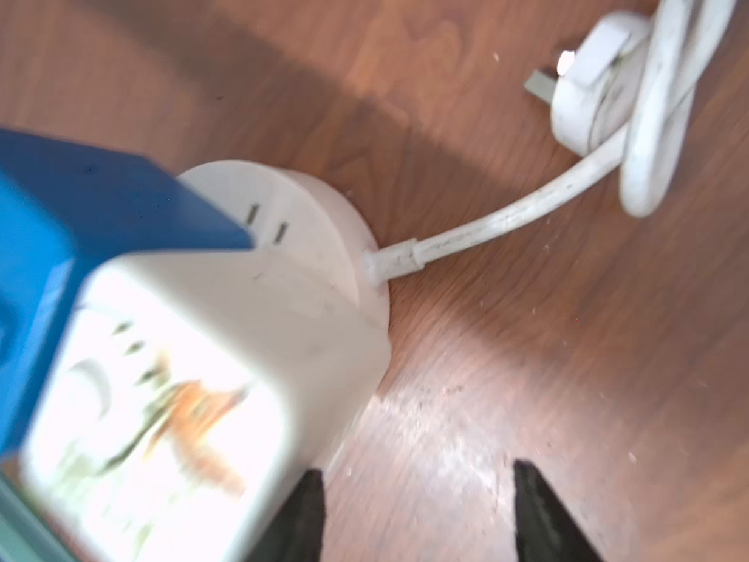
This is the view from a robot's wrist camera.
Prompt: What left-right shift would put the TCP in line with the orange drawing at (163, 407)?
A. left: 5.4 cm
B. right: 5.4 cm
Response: A.

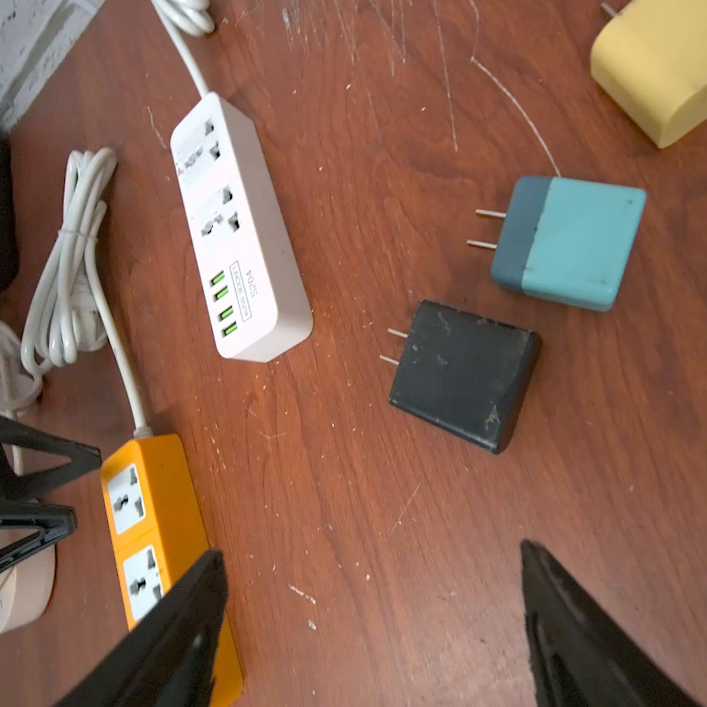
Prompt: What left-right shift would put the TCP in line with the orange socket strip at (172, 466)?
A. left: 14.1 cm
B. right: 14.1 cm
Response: A.

